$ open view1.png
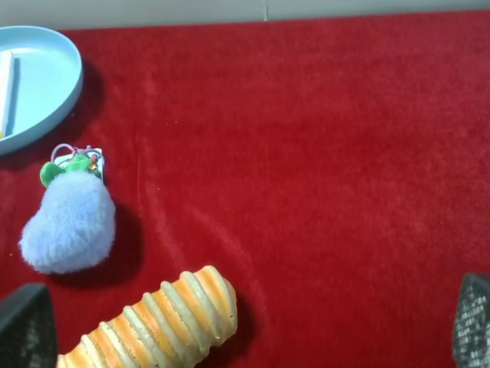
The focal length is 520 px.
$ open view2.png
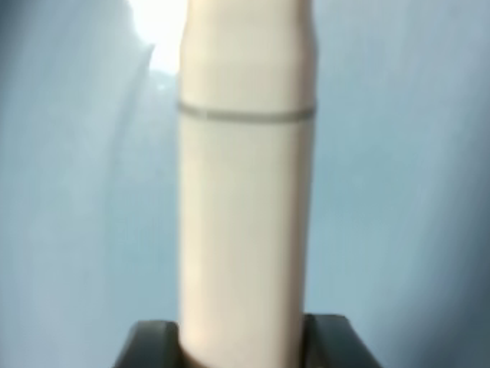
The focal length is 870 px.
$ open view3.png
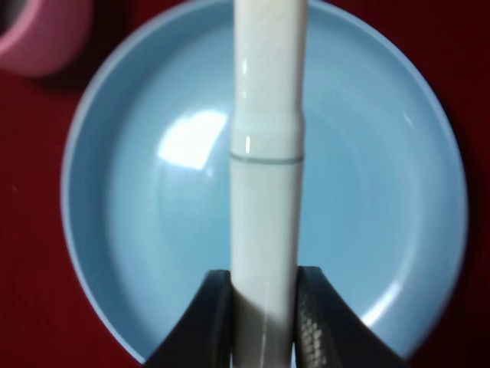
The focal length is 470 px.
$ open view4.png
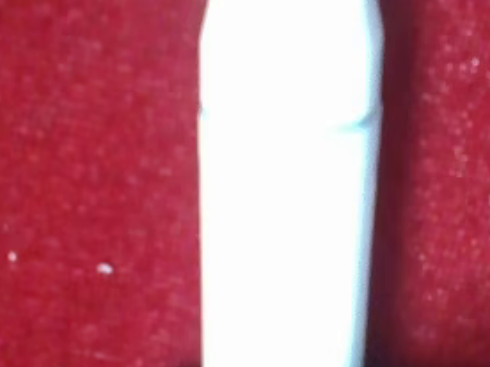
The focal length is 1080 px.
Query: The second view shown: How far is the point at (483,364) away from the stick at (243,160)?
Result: 0.092 m
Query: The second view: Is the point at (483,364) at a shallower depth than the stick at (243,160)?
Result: No
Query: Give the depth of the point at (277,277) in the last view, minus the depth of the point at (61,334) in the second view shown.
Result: -0.090 m
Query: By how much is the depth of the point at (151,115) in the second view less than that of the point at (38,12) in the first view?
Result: 0.499 m
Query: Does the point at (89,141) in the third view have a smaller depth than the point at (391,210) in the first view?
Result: Yes
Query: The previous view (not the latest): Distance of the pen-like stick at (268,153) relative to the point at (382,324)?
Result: 0.179 m
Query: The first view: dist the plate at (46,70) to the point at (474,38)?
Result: 0.499 m
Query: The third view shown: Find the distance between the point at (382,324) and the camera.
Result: 0.241 m
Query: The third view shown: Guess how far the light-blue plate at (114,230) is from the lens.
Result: 0.277 m
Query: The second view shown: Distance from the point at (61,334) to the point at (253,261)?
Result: 0.103 m
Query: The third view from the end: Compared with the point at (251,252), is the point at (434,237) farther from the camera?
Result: Yes
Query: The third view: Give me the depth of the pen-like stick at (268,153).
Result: 0.094 m
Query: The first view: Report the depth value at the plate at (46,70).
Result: 0.618 m
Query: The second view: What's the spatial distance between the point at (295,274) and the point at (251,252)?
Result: 0.007 m
